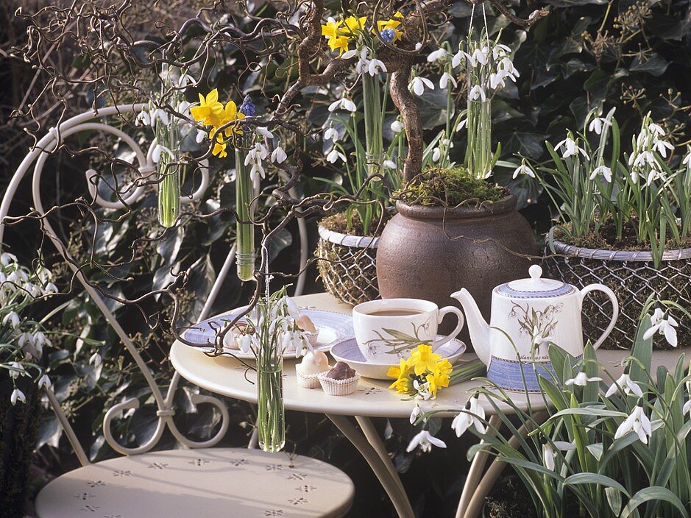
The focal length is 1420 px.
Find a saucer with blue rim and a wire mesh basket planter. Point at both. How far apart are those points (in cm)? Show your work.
Saucer with blue rim: pixel (387, 361), depth ≈ 171.8 cm
Wire mesh basket planter: pixel (646, 280), depth ≈ 178.0 cm
Offset in the image plane ≈ 33.7 cm
Depth offset = 178.0 - 171.8 = 6.2 cm
Distance = √(offset in the image plane² + depth offset²) = √(33.7² + 6.2²) = 34.3 cm
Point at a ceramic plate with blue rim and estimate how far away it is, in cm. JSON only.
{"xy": [318, 317], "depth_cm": 197.4}
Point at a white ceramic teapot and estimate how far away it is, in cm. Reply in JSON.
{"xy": [529, 326], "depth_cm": 167.4}
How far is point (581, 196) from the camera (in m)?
1.883
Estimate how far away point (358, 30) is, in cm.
179.7
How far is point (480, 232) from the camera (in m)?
1.777
